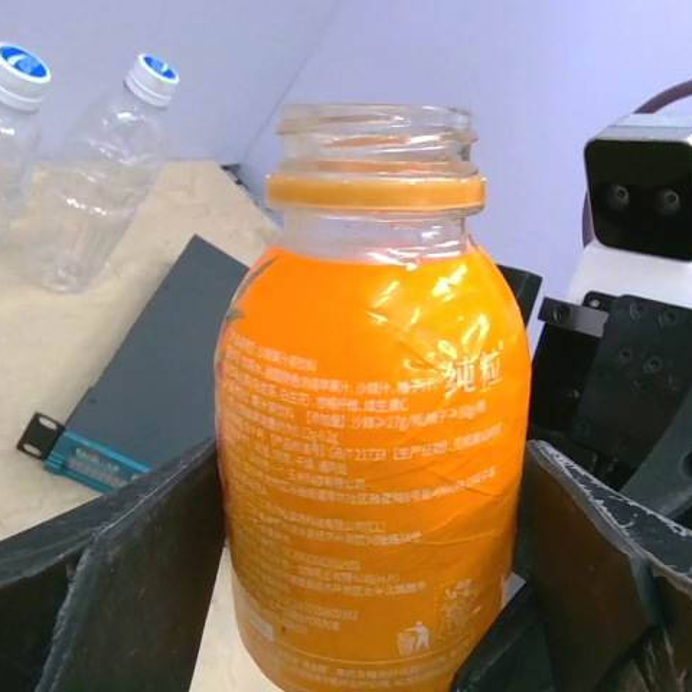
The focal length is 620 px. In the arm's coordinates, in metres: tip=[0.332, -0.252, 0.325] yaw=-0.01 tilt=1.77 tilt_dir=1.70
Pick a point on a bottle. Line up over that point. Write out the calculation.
Bottle: at (371, 368)
Going straight down, the gripper lands: below the picture
Offset right in the picture ≈ -0.025 m
Offset up in the picture ≈ -0.029 m (measured in the arm's xy plane; from this camera angle, the point appears above the landing spot)
Picture right, in the arm's axes = (cos(yaw), sin(yaw)) = (cos(-0.01), sin(-0.01)) = (1.000, -0.010)
Picture up, in the arm's axes = (-sin(yaw), cos(yaw)) = (0.010, 1.000)
Move = offset right * picture right + offset up * picture up = -0.025 * (1.000, -0.010) + (-0.029) * (0.010, 1.000) = (-0.025, -0.029) m
Goal = tip + move = (0.332, -0.252) + (-0.025, -0.029) = (0.307, -0.281) m
Length of the move = sqrt((-0.025)^2 + (-0.029)^2) = 0.038 m
Already lined up (within 0.02 m)? 0.038 >= 0.02, so no
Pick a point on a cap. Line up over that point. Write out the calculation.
Cap: at (15, 75)
Going straight down, the gripper lands: below the picture
Offset right in the picture ≈ -0.192 m
Offset up in the picture ≈ 0.259 m
Picture right, in the arm's axes = (cos(yaw), sin(yaw)) = (cos(-0.01), sin(-0.01)) = (1.000, -0.010)
Picture up, in the arm's axes = (-sin(yaw), cos(yaw)) = (0.010, 1.000)
Move = offset right * picture right + offset up * picture up = -0.192 * (1.000, -0.010) + 0.259 * (0.010, 1.000) = (-0.189, 0.261) m
Goal = tip + move = (0.332, -0.252) + (-0.189, 0.261) = (0.143, 0.009) m
Length of the move = sqrt((-0.189)^2 + 0.261^2) = 0.322 m
Already lined up (within 0.02 m)? 0.322 >= 0.02, so no
